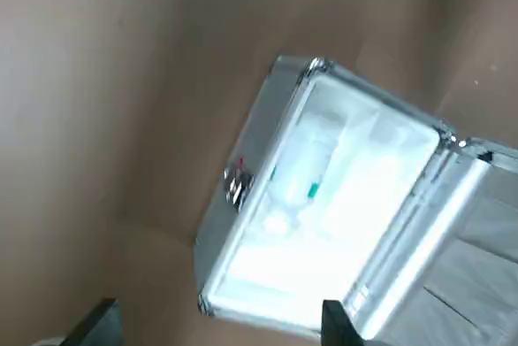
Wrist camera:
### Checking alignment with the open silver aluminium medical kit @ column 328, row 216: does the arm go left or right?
right

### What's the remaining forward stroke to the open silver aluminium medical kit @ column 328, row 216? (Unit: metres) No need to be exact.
0.16

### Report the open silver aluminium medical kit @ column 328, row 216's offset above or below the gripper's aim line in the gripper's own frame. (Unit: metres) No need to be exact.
up: 0.01

